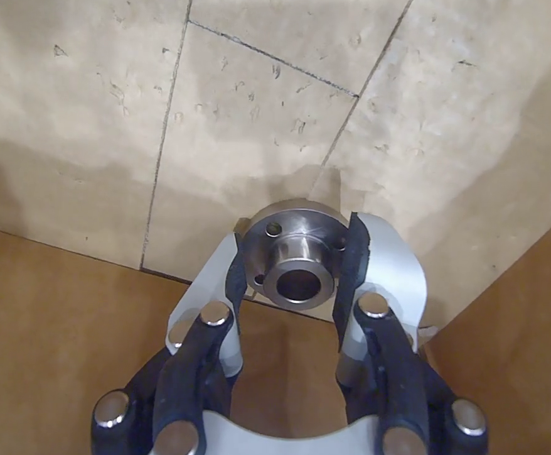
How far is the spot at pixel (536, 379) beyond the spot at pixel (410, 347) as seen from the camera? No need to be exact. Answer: 0.04 metres
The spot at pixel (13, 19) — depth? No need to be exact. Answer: 0.09 metres
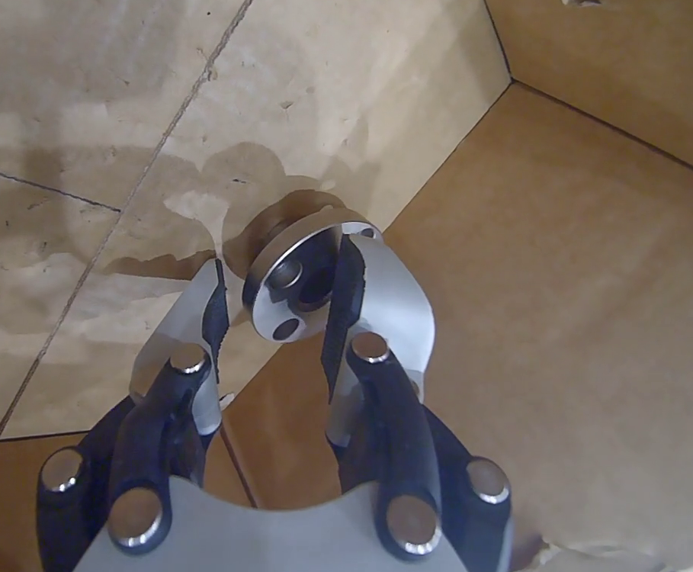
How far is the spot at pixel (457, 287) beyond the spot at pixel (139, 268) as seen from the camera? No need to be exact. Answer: 0.05 metres
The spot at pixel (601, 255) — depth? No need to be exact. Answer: 0.13 metres
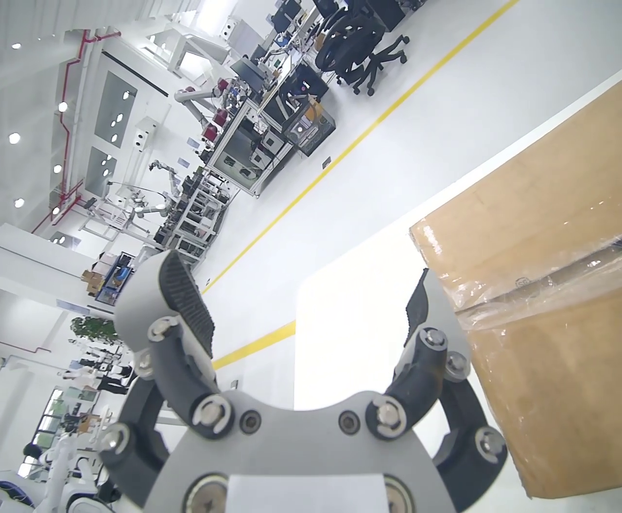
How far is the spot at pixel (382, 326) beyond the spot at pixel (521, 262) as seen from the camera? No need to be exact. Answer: 0.25 metres
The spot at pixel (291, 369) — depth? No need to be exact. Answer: 1.44 metres
